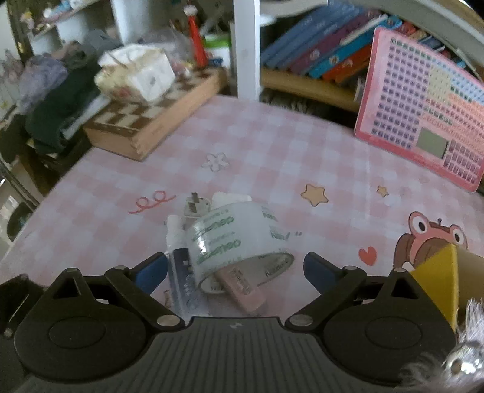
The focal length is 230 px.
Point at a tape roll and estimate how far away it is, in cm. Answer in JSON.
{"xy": [242, 234], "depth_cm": 15.3}
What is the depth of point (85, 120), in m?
0.36
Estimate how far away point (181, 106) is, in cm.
35.8
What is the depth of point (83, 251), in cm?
23.3
